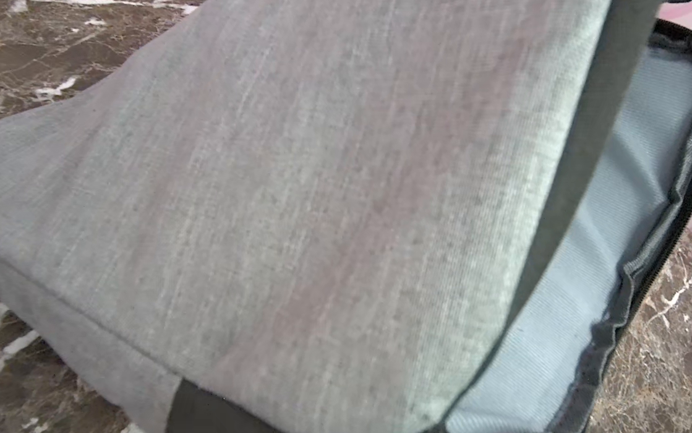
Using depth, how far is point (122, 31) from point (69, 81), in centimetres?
6.3 centimetres

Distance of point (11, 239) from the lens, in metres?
0.204 metres

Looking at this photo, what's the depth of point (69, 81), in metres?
0.318 metres

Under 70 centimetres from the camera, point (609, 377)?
yes

